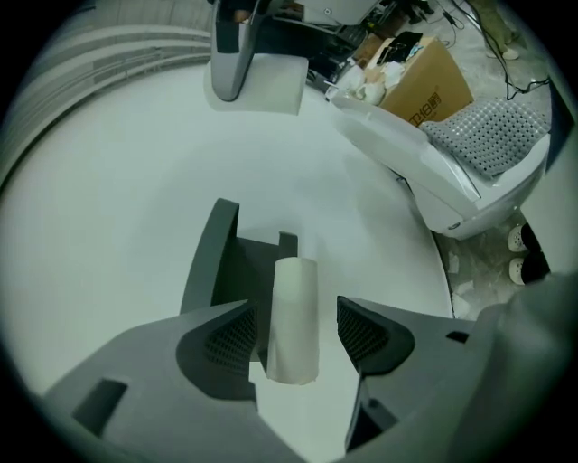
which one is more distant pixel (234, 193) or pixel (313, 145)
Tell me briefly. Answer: Between pixel (313, 145) and pixel (234, 193), the one that lies farther from the camera is pixel (313, 145).
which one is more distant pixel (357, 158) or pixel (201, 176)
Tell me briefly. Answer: Between pixel (201, 176) and pixel (357, 158), the one that lies farther from the camera is pixel (357, 158).
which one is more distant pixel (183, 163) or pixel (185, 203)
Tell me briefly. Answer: Between pixel (185, 203) and pixel (183, 163), the one that lies farther from the camera is pixel (183, 163).
